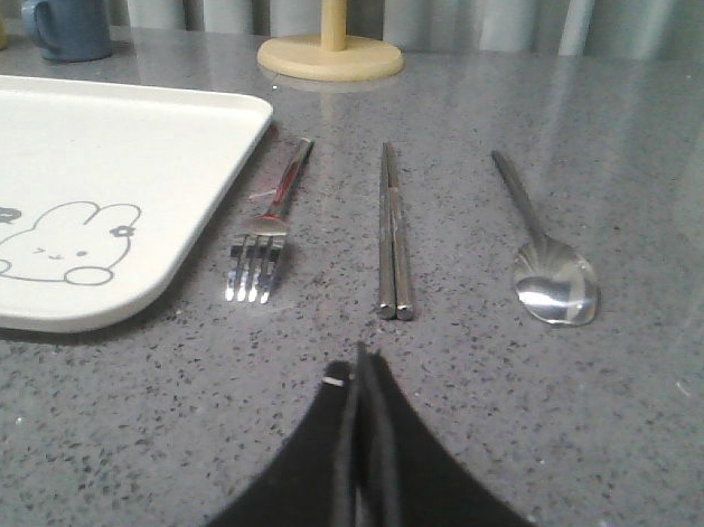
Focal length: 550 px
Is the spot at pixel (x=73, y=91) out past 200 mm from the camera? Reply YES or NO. YES
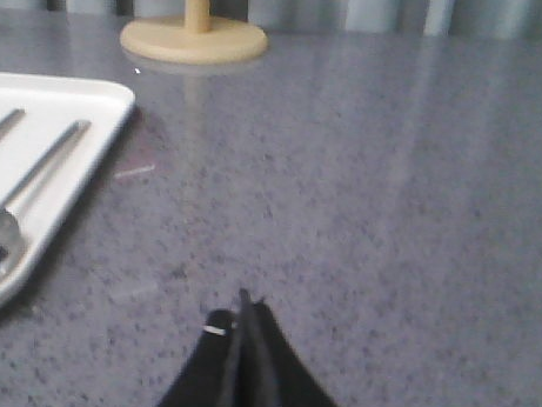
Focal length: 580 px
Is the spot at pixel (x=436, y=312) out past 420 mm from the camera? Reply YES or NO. NO
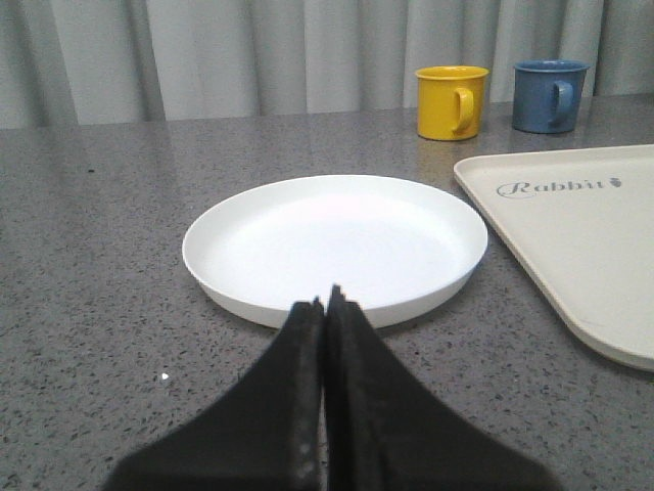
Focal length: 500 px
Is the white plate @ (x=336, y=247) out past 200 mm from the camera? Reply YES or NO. YES
